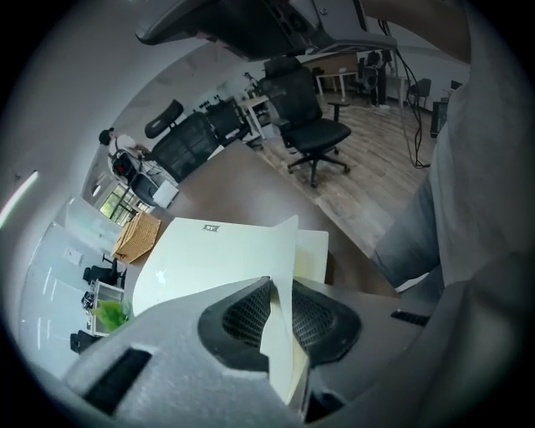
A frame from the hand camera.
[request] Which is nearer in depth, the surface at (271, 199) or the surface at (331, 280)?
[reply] surface at (331, 280)
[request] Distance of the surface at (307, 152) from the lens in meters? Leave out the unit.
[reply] 0.928
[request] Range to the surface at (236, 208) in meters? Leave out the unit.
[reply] 0.289
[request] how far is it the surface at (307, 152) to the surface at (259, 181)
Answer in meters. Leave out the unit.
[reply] 0.807
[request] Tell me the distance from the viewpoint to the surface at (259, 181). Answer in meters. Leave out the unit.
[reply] 0.311
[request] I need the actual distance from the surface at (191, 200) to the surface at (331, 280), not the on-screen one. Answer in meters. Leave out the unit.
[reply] 0.461
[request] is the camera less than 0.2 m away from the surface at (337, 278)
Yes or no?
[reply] Yes.
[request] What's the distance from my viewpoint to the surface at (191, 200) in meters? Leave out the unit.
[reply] 0.396
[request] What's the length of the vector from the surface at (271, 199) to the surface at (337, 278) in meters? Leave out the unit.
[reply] 0.188
